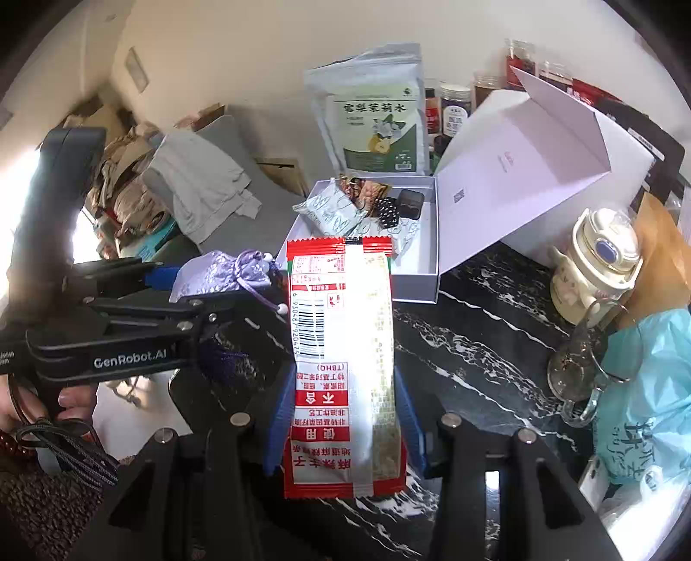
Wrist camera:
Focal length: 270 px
Which is the far one, the box at (416, 284) or pixel (181, 124)? Pixel (181, 124)
Am I right that pixel (165, 106) is closer to the camera than pixel (200, 429), or not? No
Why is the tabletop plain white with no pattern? It is black with white veining.
what depth is pixel (202, 303) at
Give it in inches. 5.0 inches
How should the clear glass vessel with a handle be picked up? It should be grasped gently and kept upright, as glass can break easily.
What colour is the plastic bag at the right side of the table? The plastic bag is light blue.
